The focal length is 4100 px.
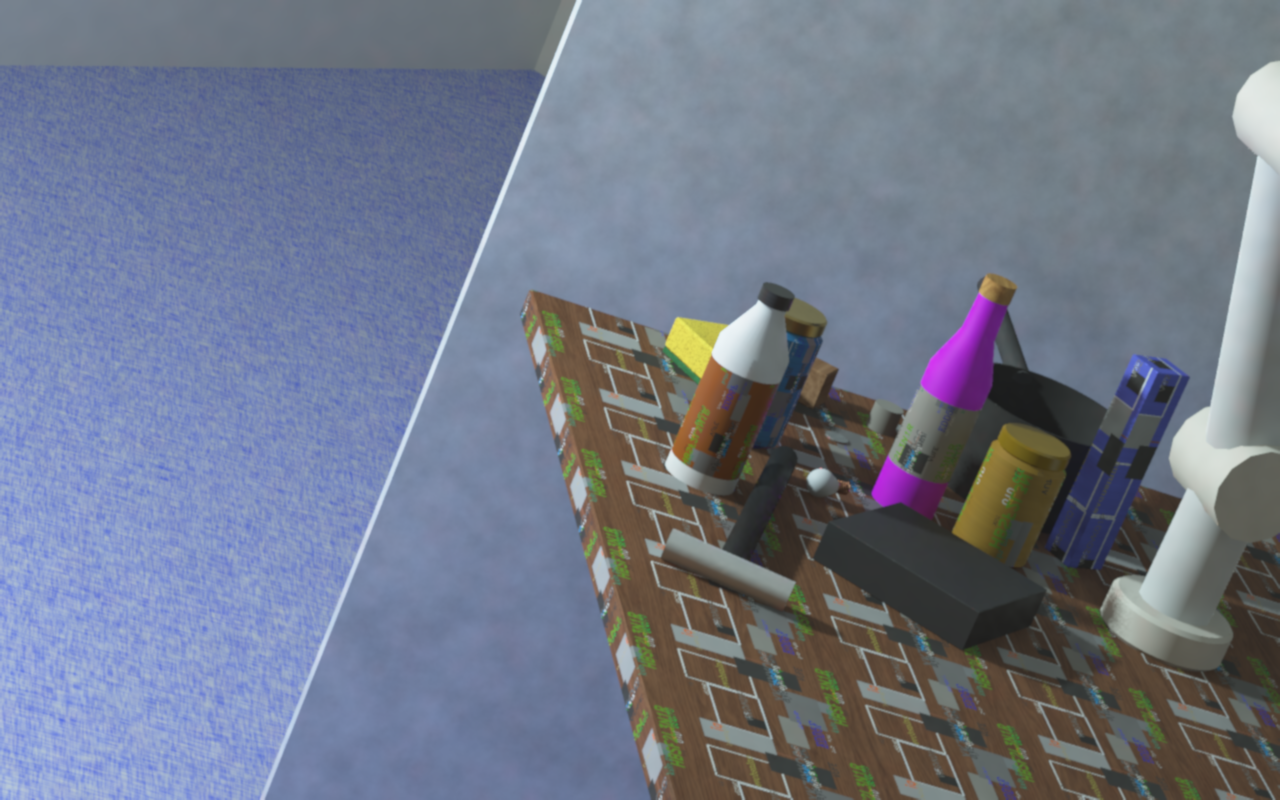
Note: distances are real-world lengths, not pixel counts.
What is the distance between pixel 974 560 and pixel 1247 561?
50.8 cm

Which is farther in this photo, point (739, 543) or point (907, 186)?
point (907, 186)

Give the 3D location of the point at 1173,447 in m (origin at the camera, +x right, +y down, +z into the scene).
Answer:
(0.473, 0.042, 3.631)

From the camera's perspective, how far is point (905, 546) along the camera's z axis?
3.517 meters

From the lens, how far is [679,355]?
384.7cm

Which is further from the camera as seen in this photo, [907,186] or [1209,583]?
[907,186]

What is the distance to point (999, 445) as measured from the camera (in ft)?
12.004

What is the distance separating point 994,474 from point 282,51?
338.5 centimetres

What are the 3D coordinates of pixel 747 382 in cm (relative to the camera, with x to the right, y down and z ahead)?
(9.3, -1.5, 353.1)

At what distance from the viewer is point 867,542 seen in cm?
349.0

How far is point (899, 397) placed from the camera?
13.848 feet

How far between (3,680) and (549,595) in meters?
0.622

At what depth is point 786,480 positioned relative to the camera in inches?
142.28

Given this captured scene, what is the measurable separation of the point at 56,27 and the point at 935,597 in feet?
10.571

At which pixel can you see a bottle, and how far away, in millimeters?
[733,396], 3536 millimeters

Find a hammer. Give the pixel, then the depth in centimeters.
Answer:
(742, 540), 341.9 centimeters

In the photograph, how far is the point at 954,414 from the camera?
12.038 feet

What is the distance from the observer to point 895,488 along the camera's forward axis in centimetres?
369.9

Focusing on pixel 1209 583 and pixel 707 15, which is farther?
pixel 707 15
